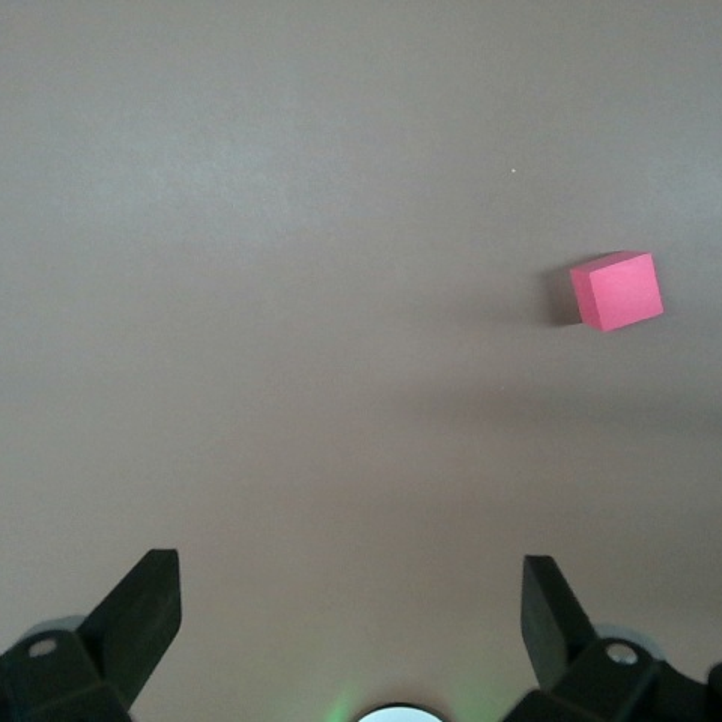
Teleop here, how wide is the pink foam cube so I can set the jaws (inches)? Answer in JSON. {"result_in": 2.8}
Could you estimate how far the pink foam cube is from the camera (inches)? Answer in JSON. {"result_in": 21.3}
